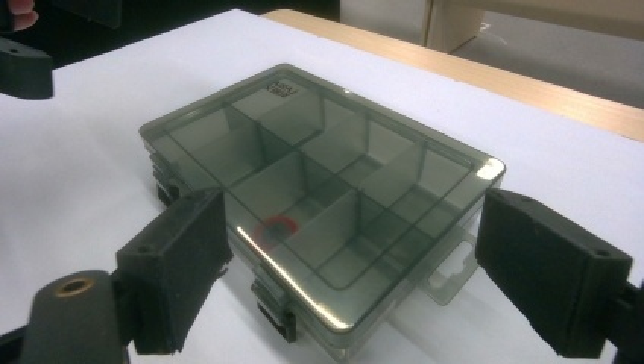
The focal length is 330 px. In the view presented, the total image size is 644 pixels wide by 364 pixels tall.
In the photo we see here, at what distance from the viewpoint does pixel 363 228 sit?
0.201m

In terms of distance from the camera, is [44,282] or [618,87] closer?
[44,282]

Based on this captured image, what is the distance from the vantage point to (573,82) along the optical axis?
1613mm

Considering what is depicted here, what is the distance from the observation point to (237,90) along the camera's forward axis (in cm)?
26.4

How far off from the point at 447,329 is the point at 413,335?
1.8 centimetres

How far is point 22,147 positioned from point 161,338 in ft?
1.090

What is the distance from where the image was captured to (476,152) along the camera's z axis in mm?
195

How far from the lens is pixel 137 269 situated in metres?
0.063

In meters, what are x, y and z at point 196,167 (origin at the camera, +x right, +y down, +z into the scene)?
(-0.074, -0.009, 0.195)

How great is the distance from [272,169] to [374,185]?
6.0cm

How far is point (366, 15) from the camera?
232.6 cm

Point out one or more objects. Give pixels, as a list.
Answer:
- small red ring [280, 229]

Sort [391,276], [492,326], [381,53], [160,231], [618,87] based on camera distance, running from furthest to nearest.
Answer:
[618,87], [381,53], [492,326], [391,276], [160,231]

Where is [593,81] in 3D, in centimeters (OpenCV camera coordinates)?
(133.6, -49.9, 161.3)

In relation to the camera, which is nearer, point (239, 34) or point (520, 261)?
point (520, 261)

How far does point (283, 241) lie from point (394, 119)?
0.120m

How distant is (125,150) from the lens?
0.285 meters

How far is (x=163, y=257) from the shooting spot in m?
0.063
